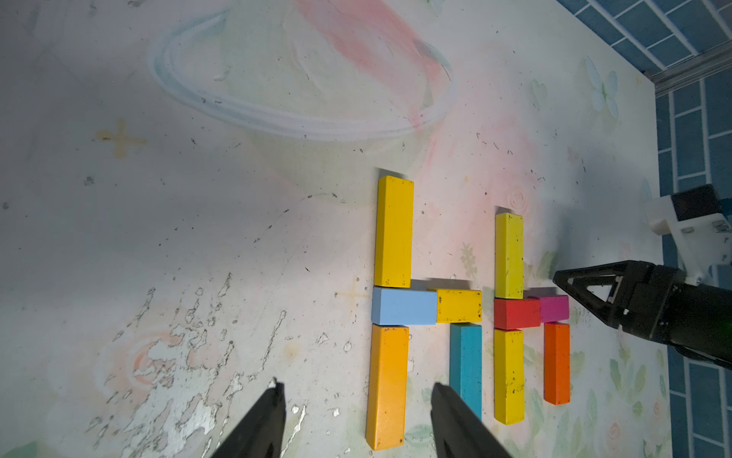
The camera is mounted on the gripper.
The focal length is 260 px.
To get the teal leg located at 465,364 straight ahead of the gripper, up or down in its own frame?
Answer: Down.
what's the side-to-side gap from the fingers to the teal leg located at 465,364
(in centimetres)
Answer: 10.3 centimeters to the right.
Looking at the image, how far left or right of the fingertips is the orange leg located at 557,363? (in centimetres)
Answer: 23.8 centimeters to the right.
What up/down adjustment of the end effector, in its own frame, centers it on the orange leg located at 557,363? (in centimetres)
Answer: 17.1 centimeters down.
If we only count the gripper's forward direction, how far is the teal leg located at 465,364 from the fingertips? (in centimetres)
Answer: 10.9 centimeters.
